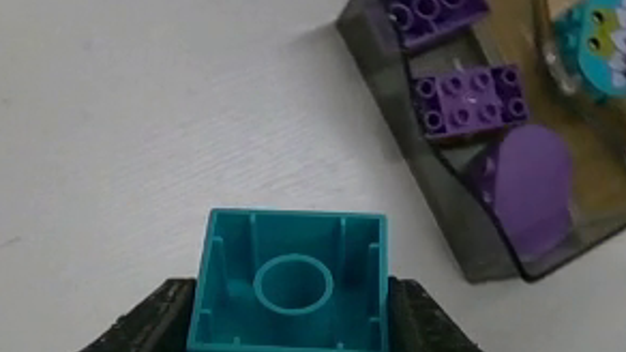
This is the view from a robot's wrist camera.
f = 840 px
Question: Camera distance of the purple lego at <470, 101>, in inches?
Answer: 16.3in

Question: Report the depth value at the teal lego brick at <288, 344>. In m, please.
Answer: 0.137m

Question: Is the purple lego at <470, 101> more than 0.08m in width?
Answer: Nope

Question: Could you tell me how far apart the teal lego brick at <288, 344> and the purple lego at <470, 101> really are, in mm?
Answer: 298mm

